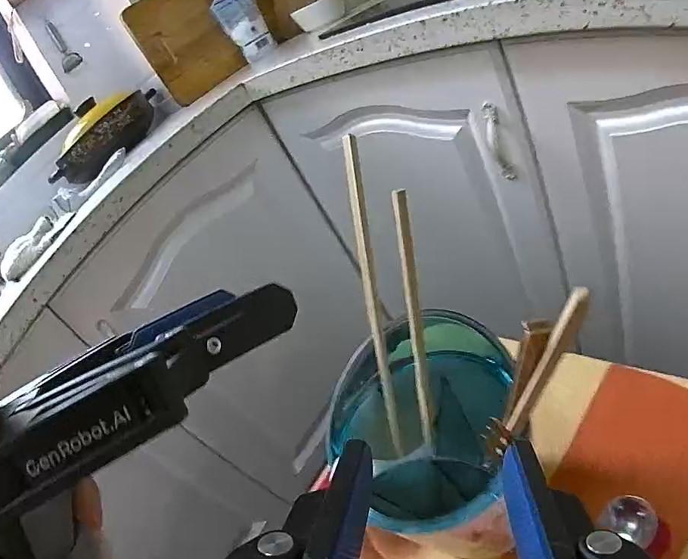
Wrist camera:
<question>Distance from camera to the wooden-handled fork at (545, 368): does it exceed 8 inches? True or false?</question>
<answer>False</answer>
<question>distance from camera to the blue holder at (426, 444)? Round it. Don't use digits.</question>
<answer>Eleven inches</answer>
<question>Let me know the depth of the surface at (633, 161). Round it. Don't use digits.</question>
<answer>Seventeen inches</answer>
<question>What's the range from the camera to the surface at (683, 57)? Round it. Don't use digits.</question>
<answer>Twelve inches</answer>
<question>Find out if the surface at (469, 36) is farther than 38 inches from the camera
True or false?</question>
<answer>False</answer>
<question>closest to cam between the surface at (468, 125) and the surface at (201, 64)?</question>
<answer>The surface at (468, 125)</answer>
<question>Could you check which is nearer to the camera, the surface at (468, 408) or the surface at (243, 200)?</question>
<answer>The surface at (468, 408)</answer>
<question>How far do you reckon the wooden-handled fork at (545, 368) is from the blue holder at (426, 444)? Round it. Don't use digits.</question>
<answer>Five inches</answer>
